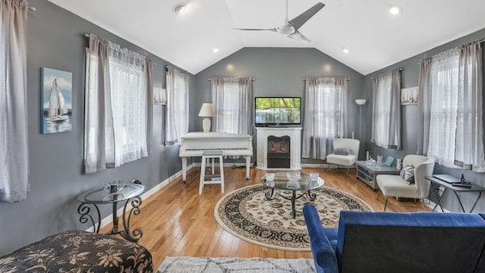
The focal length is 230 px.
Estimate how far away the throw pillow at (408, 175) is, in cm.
359.0
